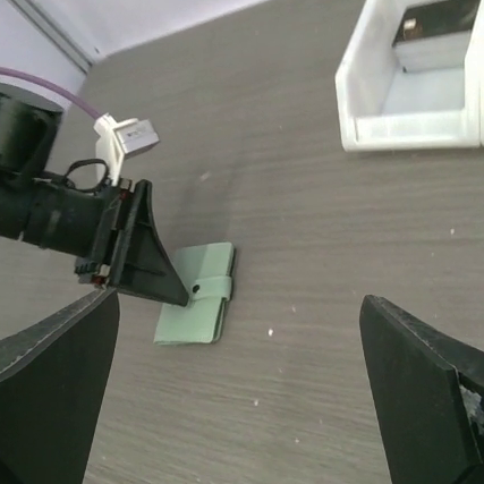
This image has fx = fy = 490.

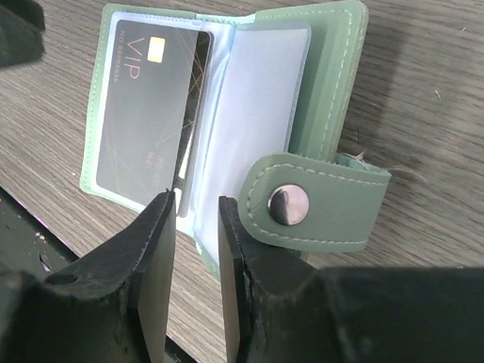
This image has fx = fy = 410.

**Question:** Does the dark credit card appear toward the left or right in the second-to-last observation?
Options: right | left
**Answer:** right

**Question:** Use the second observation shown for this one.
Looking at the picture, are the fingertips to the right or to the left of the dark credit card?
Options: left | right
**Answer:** right

